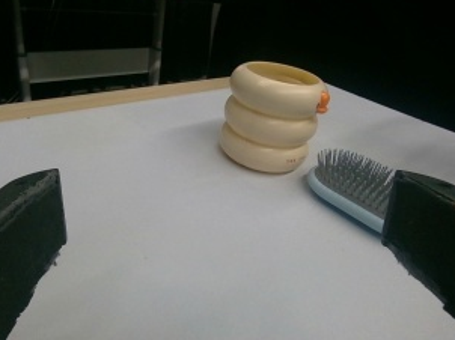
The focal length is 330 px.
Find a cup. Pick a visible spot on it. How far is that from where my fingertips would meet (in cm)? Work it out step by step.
Where the fingertips would meet: at (222, 181), depth ≈ 11.4 cm
Cup: at (273, 116), depth ≈ 32.3 cm
Ahead = object depth - fingertip depth = 32.3 - 11.4 = 20.9 cm
Right of the fingertips ≈ 6.8 cm
Down from the fingertips ≈ -5.0 cm
Straight-line distance = sqrt(ahead^2 + right^2 + down^2) = sqrt(20.9^2 + 6.8^2 + (-5.0)^2) = 22.5 cm
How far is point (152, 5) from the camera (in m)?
1.818
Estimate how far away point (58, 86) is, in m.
1.750
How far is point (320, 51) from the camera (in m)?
1.448
